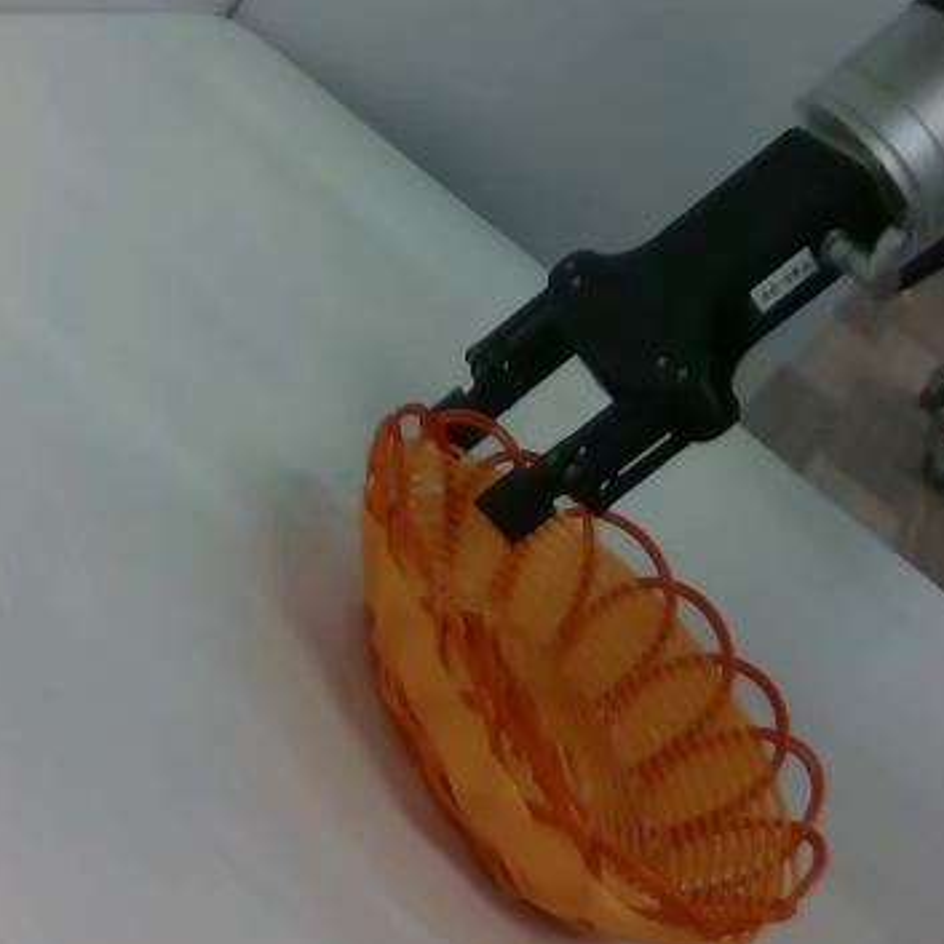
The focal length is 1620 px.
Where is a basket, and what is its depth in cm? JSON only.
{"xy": [584, 739], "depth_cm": 48.7}
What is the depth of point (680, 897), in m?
0.403
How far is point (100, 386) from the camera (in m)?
0.497
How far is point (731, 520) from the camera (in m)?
0.709
